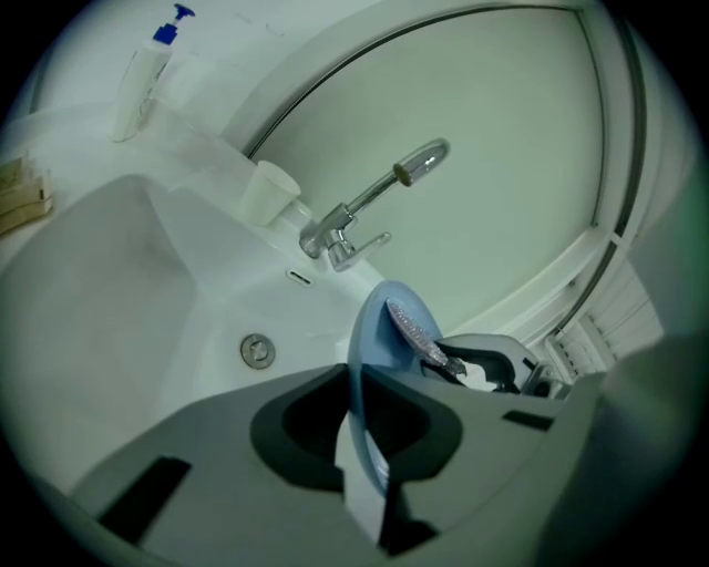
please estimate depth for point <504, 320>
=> 96.0 centimeters
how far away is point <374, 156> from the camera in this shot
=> 36.7 centimeters
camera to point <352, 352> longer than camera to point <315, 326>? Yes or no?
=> no
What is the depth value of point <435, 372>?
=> 15.3 centimeters
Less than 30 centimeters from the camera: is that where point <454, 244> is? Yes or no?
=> no
